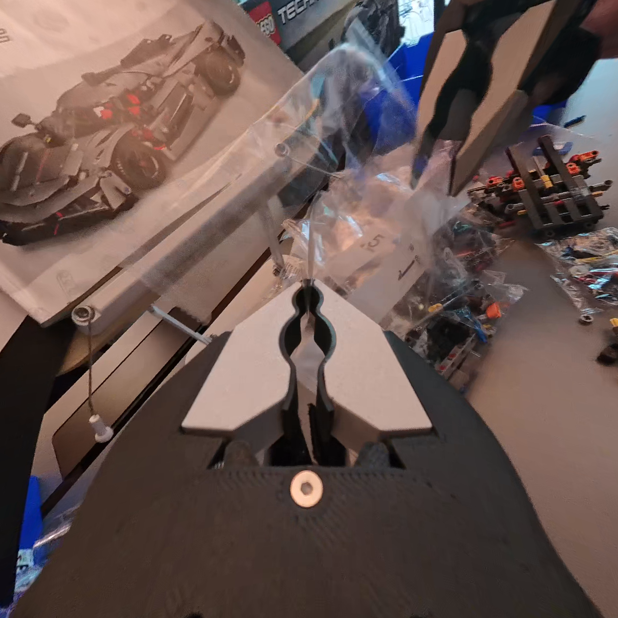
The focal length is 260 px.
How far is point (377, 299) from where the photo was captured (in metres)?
0.165

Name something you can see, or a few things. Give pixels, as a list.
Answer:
- clear parts bag (337,187)

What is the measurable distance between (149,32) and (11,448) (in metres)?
0.326

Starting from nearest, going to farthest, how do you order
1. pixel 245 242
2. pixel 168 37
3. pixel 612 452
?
pixel 612 452, pixel 168 37, pixel 245 242

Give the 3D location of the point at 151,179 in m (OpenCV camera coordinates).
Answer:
(-0.115, -0.095, 0.190)

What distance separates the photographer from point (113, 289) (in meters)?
0.174

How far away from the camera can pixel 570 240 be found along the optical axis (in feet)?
0.853

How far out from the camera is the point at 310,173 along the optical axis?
47.4 cm

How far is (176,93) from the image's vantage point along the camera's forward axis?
0.680ft

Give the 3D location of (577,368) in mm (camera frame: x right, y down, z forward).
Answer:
(211, 47, 203)

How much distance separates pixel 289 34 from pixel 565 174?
0.391 m

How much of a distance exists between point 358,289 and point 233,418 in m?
0.113

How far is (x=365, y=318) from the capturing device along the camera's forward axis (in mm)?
101

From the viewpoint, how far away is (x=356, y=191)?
0.603ft

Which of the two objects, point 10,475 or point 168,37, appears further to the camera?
point 168,37

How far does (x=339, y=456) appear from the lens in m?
0.215

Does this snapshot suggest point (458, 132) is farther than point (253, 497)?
Yes

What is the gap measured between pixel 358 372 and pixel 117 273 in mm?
182
